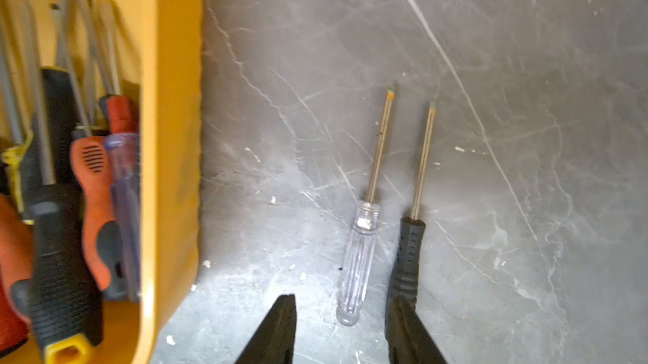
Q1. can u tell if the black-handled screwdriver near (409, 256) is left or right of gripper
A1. right

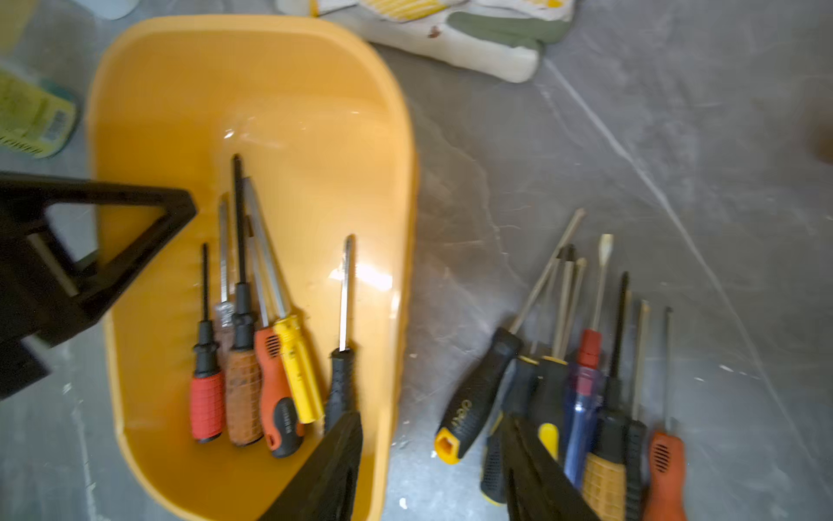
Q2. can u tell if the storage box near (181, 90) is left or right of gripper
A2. left

